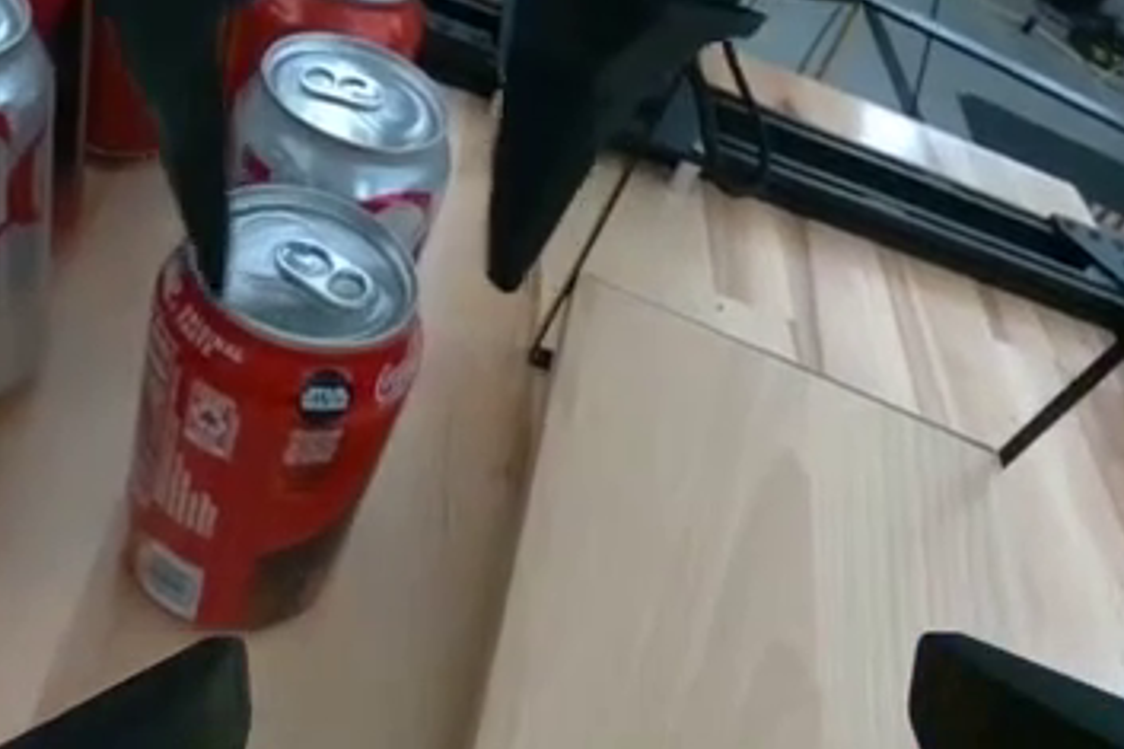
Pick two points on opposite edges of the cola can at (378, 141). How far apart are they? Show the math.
Physical span ≈ 6.0 cm
Edge pixels: (246, 88), (450, 171)
Span in pixels = √((450 − 246)² + (171 − 88)²) = 220 px
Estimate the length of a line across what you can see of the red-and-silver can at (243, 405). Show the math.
Physical span ≈ 5.9 cm
Edge pixels: (143, 390), (389, 428)
Span in pixels = √((389 − 143)² + (428 − 390)²) = 249 px
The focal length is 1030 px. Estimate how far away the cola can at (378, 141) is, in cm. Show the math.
Distance = focal length × physical span ÷ span in pixels = 1030 × 6.0 ÷ 220 = 28.1 cm
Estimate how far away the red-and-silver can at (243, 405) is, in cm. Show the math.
Distance = focal length × physical span ÷ span in pixels = 1030 × 5.9 ÷ 249 = 24.4 cm
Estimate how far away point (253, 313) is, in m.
0.226
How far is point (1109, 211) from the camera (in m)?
2.963
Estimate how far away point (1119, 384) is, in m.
0.613
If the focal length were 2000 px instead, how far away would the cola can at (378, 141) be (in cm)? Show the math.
Distance = focal length × physical span ÷ span in pixels = 2000 × 6.0 ÷ 220 = 54.5 cm
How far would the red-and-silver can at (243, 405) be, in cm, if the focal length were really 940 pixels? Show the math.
Distance = focal length × physical span ÷ span in pixels = 940 × 5.9 ÷ 249 = 22.3 cm
